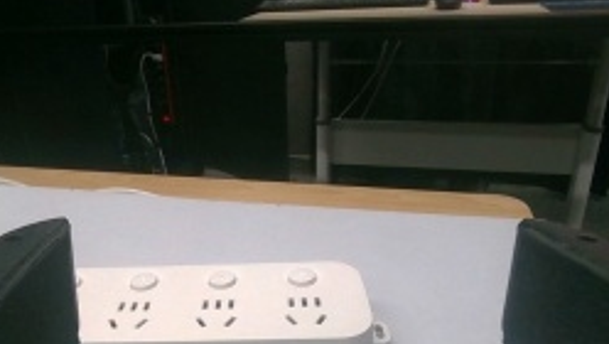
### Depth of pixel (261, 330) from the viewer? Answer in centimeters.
I'd estimate 23.6 centimeters.

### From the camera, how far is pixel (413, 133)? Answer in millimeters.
1827 millimeters from the camera.

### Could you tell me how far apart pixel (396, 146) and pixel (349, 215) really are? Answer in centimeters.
The distance is about 146.4 centimeters.

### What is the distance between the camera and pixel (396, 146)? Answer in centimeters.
I'd say 186.0 centimeters.

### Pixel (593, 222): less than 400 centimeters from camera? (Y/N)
Y

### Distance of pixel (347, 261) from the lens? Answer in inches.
Roughly 14.1 inches.

